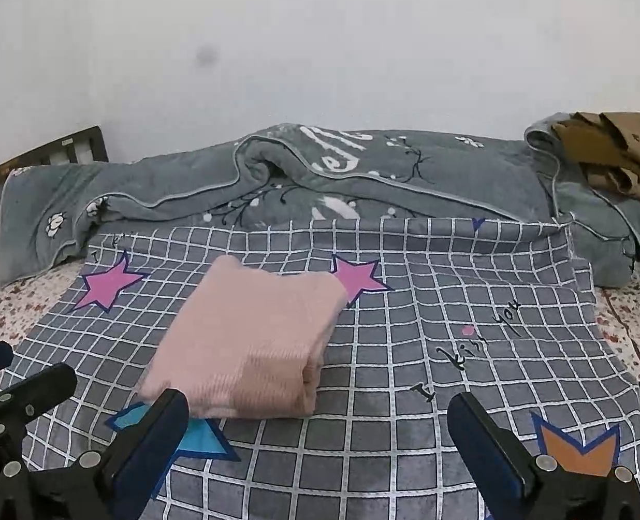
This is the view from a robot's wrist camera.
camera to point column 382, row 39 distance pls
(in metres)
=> 0.744 m.
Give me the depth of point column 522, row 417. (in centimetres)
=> 24.5 cm.
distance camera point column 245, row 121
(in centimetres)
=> 94.7 cm.
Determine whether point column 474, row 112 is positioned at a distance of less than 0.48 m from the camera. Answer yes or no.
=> No.
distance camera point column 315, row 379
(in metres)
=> 0.315 m.
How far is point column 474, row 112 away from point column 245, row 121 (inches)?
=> 27.5 in.
